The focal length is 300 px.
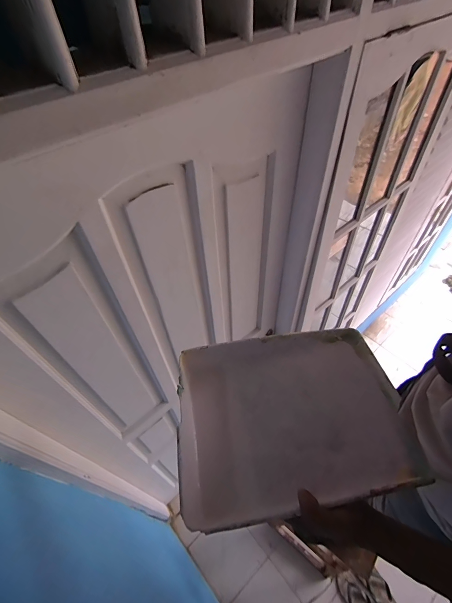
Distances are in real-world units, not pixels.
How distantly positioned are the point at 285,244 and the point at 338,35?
620 millimetres

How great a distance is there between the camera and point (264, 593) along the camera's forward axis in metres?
1.583

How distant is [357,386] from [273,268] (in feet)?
2.149

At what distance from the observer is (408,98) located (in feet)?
2.469

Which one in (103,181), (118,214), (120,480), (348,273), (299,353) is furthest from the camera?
(348,273)

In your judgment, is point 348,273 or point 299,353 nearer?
point 299,353

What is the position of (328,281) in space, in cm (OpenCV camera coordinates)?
(40.4, -8.0, 117.7)

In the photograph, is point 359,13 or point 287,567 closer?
point 359,13

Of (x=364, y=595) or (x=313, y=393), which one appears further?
(x=364, y=595)

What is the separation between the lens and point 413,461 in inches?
16.86

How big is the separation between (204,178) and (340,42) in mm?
315

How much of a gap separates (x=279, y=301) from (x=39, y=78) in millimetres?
1016

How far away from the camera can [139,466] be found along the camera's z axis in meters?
1.160

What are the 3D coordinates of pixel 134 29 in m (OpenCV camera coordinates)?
(-0.095, -0.283, 0.312)

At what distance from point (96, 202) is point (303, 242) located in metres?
0.775

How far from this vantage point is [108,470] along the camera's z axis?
0.995m

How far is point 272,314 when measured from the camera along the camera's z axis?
1.234 m

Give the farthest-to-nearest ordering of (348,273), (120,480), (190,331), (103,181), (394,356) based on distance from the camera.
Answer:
(394,356), (348,273), (120,480), (190,331), (103,181)

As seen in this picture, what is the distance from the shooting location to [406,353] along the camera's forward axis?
240.8 centimetres

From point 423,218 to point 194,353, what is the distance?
5.305 ft

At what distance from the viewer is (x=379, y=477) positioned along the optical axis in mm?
419

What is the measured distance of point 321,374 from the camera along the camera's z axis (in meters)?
0.547

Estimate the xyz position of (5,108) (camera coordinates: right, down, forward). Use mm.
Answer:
(-205, -179, 279)
